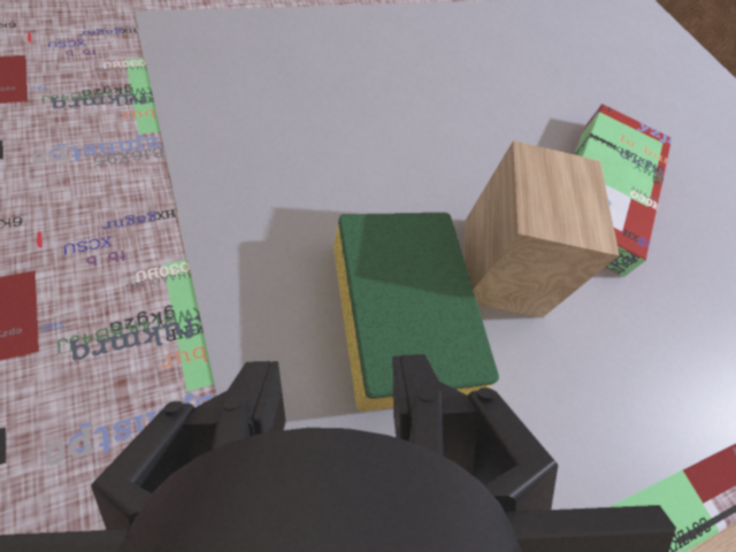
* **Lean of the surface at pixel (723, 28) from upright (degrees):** 0°
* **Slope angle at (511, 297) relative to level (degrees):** 90°
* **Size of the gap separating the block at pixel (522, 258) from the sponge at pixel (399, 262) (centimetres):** 0.8 cm
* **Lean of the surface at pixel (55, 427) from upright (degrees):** 90°
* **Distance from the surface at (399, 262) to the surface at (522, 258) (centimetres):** 6.1 cm
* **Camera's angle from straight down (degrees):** 32°
